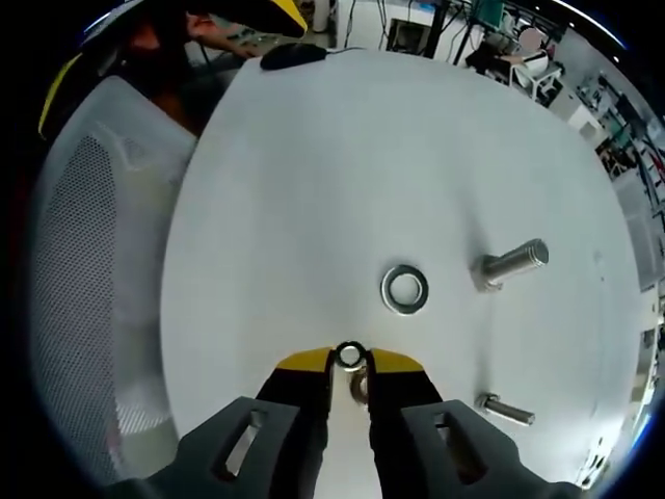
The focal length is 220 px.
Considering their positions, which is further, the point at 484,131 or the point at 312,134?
the point at 484,131

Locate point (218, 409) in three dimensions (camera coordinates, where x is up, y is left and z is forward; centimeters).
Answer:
(-11.8, 9.3, 11.8)

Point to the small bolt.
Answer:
(506,411)

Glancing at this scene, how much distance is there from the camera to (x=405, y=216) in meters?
0.168

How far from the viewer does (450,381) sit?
130mm

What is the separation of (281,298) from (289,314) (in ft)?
0.040

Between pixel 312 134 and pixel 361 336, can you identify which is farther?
pixel 312 134

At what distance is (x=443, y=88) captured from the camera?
24.6 centimetres

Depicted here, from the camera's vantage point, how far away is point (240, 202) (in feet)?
0.555

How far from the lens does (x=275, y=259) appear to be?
155mm

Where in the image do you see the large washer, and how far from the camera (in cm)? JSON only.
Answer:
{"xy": [404, 288], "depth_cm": 15.1}

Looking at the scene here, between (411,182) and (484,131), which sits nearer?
(411,182)

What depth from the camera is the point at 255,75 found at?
24.6cm

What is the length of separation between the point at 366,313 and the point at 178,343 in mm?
153

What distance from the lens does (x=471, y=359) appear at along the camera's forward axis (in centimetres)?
13.5

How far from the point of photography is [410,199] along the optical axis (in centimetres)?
17.4

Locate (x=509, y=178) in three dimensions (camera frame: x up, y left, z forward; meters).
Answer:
(0.089, -0.197, 0.193)

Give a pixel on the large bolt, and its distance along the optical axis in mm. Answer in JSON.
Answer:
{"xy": [511, 263], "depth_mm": 115}

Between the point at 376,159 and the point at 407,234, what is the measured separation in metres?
0.076

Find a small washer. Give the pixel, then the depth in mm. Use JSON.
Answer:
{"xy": [350, 355], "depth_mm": 116}

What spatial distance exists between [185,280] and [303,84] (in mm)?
273
